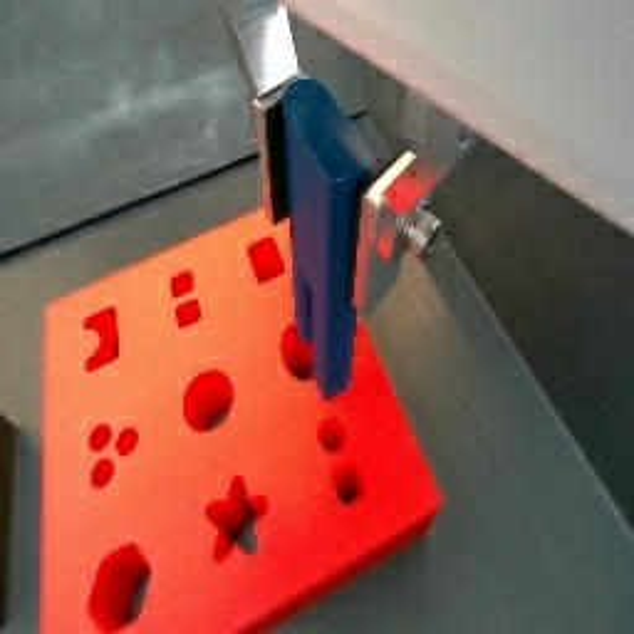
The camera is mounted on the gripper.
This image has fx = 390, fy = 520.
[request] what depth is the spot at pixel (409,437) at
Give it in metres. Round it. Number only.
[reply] 0.25
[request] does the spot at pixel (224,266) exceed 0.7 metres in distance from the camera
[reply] nope
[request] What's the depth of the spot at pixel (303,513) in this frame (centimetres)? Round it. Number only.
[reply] 23
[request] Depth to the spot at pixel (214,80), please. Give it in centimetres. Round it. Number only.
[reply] 44
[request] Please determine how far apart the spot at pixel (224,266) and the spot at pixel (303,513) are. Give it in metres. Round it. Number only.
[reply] 0.16
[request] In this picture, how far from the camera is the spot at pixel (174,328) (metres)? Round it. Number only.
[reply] 0.30
